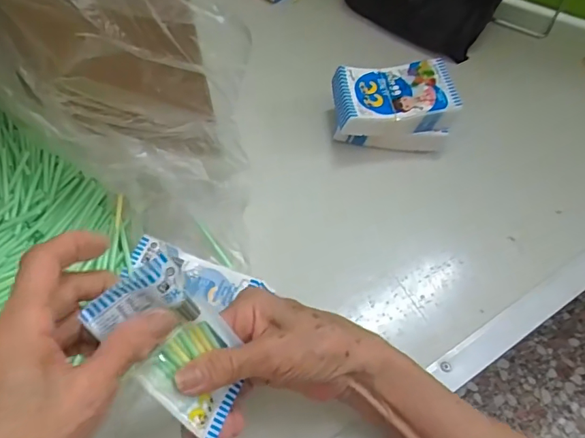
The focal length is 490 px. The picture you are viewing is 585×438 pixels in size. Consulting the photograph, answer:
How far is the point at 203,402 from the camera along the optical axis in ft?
0.936

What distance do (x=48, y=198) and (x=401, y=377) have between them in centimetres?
31.4

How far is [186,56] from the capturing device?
325 millimetres

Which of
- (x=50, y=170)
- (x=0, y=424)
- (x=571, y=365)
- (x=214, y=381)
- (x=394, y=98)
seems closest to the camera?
(x=0, y=424)

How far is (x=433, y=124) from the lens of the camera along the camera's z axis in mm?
450

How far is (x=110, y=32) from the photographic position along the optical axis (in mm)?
296

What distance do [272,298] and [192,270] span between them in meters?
0.117

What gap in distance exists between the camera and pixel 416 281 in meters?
0.407

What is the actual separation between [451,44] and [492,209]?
193 millimetres

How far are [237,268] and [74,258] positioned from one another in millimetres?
168

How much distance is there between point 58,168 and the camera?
0.415 meters

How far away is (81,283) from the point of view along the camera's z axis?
27.0cm

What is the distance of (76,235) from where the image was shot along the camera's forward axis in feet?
0.850

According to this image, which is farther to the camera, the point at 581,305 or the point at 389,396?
the point at 581,305

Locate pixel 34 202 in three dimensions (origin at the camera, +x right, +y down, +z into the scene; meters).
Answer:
(-0.213, -0.014, 0.403)

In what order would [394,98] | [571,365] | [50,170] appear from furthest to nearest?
[571,365], [394,98], [50,170]

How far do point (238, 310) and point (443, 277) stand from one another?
7.68 inches

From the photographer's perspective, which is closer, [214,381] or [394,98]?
[214,381]

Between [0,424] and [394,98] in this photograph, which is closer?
[0,424]

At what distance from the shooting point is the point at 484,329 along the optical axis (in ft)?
1.257

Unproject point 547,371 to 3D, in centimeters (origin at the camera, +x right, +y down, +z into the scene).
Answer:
(52.8, 31.6, 99.9)

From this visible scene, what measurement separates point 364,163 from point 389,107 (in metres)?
0.064

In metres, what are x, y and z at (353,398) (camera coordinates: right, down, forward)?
(0.039, 0.113, 0.307)
